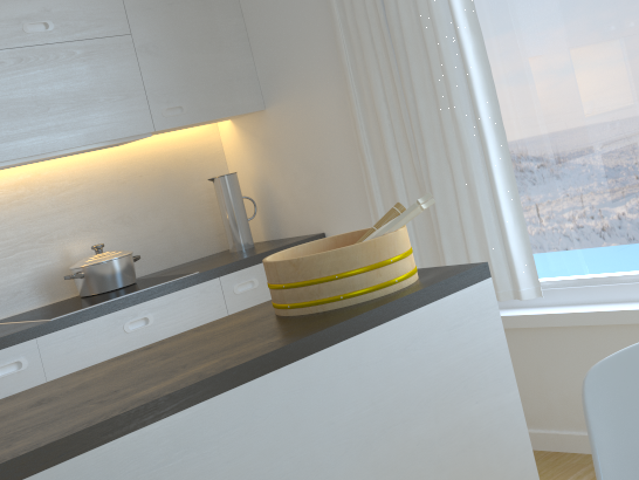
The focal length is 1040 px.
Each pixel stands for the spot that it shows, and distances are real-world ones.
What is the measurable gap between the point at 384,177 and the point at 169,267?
1194 millimetres

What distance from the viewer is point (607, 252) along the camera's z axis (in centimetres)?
366

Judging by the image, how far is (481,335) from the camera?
101 inches

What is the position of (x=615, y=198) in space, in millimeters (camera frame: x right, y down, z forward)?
(1039, -145, 3586)

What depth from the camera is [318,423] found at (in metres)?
2.22

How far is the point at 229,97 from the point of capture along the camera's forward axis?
4.62 meters

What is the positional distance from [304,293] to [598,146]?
1.55 m

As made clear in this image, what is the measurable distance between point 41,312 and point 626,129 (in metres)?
2.34

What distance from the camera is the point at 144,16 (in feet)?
14.3

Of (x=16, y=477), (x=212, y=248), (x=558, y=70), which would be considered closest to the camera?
(x=16, y=477)

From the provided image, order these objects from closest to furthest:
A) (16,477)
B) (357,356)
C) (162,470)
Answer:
(16,477) → (162,470) → (357,356)

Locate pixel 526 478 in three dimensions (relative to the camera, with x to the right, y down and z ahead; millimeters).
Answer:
(520, 596, 2628)

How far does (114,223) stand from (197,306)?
708 mm

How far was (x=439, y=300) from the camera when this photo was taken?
248cm

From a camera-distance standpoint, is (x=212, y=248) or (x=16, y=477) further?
(x=212, y=248)

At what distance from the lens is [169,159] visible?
4.85 m

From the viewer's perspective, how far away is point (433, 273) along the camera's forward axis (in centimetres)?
264

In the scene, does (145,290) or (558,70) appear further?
(145,290)

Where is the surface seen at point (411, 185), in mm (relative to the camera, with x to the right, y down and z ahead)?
(362, -214, 4060)

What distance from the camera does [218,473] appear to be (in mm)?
2047

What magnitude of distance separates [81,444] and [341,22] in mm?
2651

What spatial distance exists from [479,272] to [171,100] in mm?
2209

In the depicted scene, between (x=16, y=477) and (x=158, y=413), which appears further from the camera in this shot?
(x=158, y=413)
